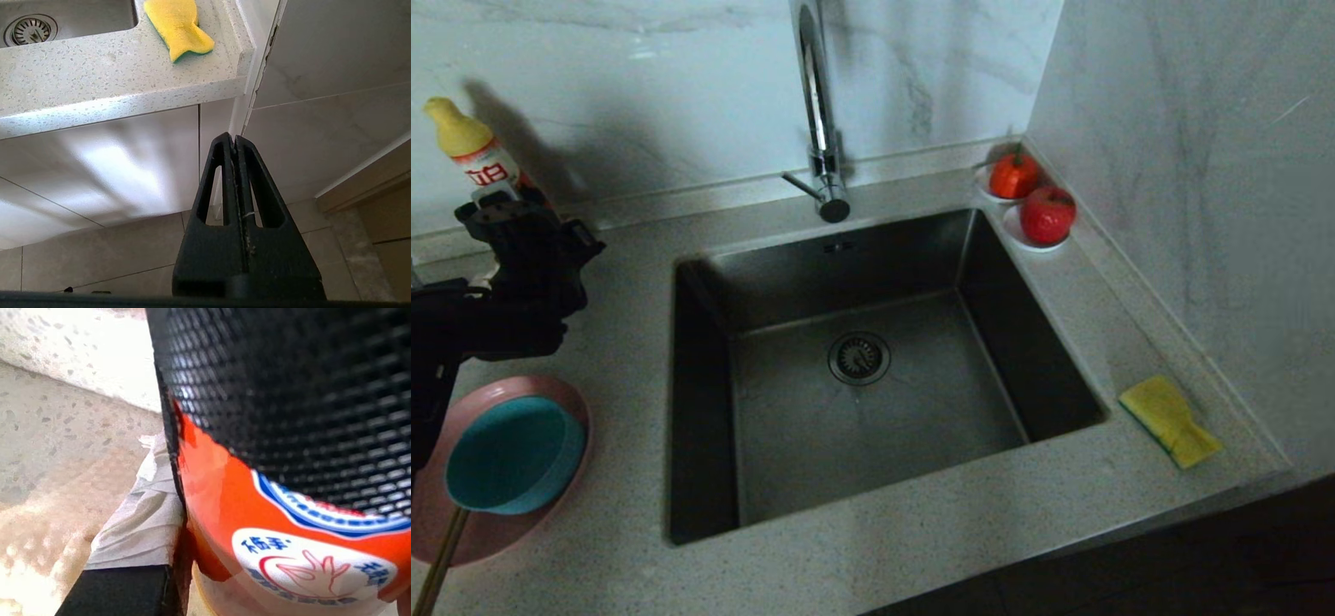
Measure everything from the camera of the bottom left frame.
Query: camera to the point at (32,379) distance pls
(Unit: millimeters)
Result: 184 millimeters
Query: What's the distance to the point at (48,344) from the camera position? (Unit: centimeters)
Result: 16.8 centimeters
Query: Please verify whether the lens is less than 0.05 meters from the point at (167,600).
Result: nope
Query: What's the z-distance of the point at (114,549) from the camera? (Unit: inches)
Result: 3.7 inches
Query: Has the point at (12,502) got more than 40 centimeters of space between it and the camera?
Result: nope
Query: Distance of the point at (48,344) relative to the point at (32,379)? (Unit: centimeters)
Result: 2.3 centimeters
